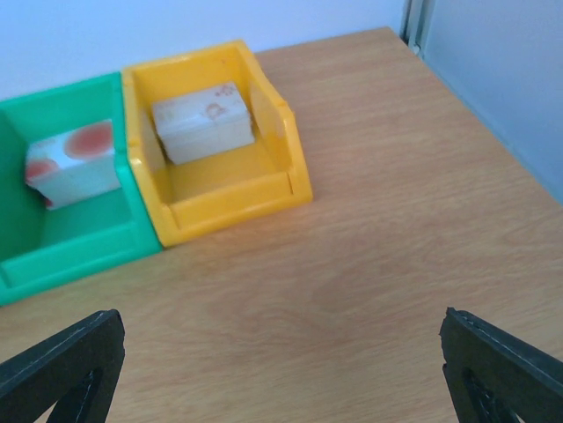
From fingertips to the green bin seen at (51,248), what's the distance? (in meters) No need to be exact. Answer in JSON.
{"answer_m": 0.22}
